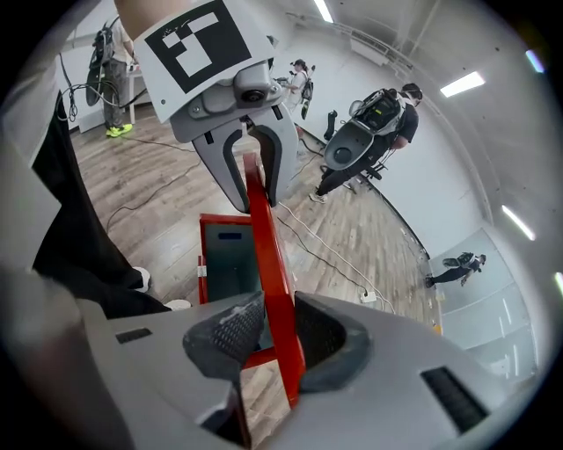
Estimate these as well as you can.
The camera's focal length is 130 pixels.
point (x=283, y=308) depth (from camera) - 10.6 cm
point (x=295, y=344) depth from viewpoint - 9.4 cm
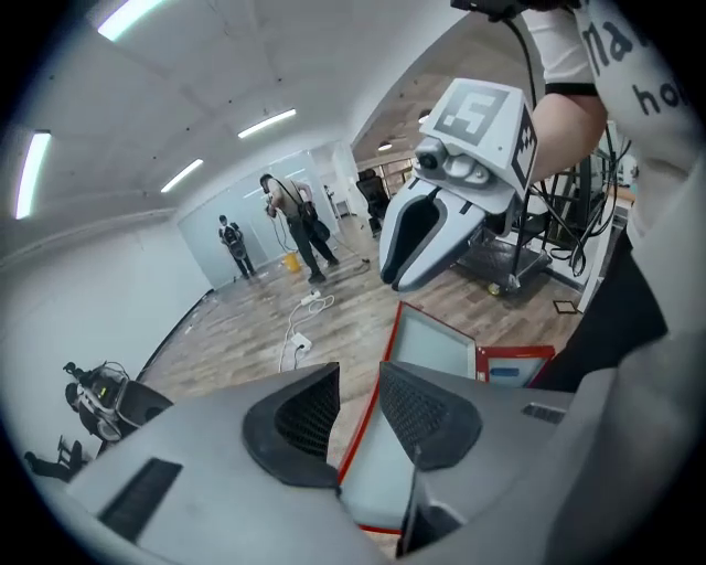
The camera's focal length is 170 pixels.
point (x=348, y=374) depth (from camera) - 93.1 cm
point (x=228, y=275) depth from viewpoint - 431.5 cm
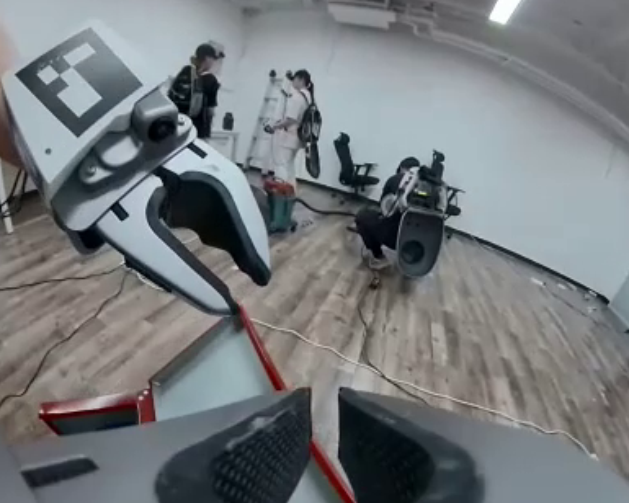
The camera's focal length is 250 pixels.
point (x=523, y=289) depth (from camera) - 239.2 cm
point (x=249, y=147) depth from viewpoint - 452.1 cm
